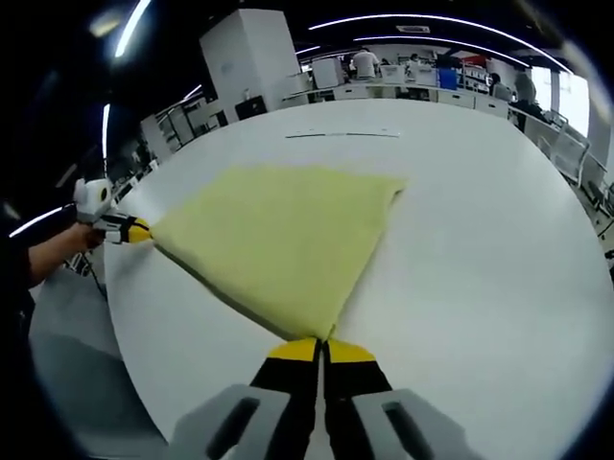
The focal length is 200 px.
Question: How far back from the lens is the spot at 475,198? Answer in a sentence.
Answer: I'd estimate 18.3 cm.

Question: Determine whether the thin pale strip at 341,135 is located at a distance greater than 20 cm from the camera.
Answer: Yes.

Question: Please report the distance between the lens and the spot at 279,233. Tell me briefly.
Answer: Roughly 19.4 cm from the viewpoint.

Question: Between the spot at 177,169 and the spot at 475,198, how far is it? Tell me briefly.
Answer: Close to 96.0 cm.

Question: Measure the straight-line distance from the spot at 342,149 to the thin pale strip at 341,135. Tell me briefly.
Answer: Roughly 9.8 cm.

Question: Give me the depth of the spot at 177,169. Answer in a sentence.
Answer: That's 66.7 cm.

